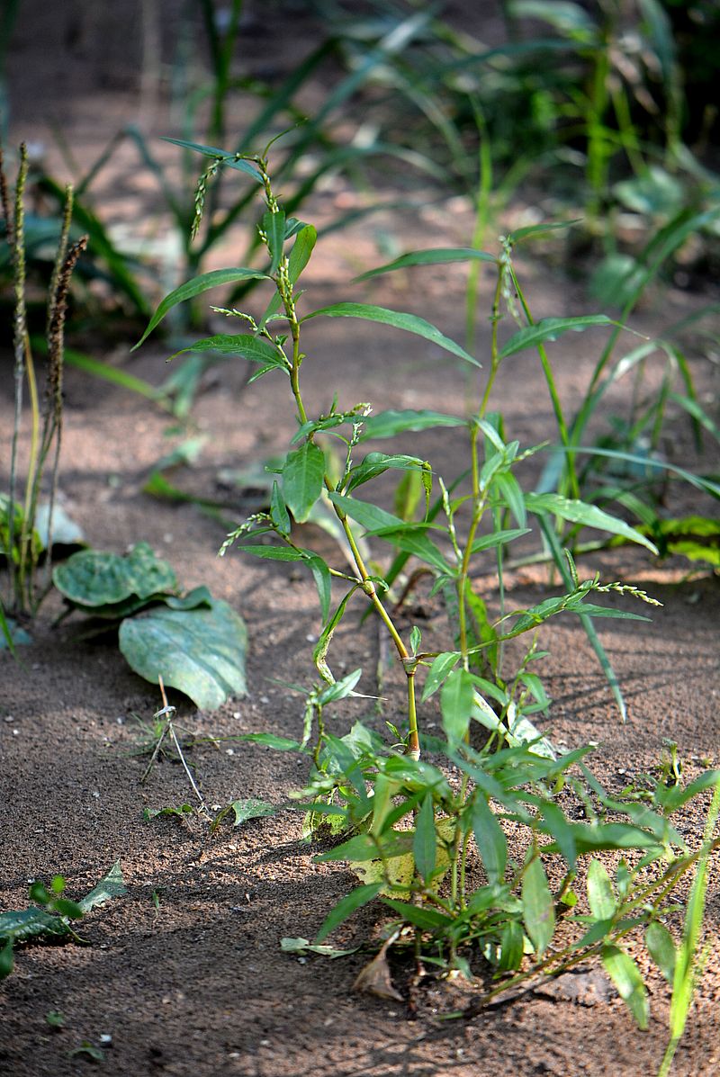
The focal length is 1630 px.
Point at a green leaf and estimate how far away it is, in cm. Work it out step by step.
Location: (393, 322)
Edge pixels: (305, 316), (475, 359)
Apparent span = sqrt((475 - 305)**2 + (359 - 316)**2) = 175 px
Actual span ~ 6.5 cm
Distance from the camera = focal length * actual span / apparent span = 1630 * 6.5 / 175 = 60.5 cm
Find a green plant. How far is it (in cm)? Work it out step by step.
Location: (158, 622)
Edge pixels: (68, 559), (245, 684)
Apparent span = sqrt((245 - 68)**2 + (684 - 559)**2) = 217 px
Actual span ~ 10.6 cm
Distance from the camera = focal length * actual span / apparent span = 1630 * 10.6 / 217 = 79.6 cm
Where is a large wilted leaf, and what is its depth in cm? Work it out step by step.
Location: (190, 650)
Edge pixels: (120, 630), (244, 667)
Apparent span = sqrt((244 - 120)**2 + (667 - 630)**2) = 129 px
Actual span ~ 6.2 cm
Distance from the camera = focal length * actual span / apparent span = 1630 * 6.2 / 129 = 78.3 cm
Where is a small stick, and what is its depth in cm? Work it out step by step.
Location: (178, 749)
Edge pixels: (157, 677), (211, 818)
Apparent span = sqrt((211 - 157)**2 + (818 - 677)**2) = 151 px
Actual span ~ 6.6 cm
Distance from the camera = focal length * actual span / apparent span = 1630 * 6.6 / 151 = 71.2 cm
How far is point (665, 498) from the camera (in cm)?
94.4
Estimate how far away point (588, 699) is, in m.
0.780
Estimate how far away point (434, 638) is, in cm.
82.2
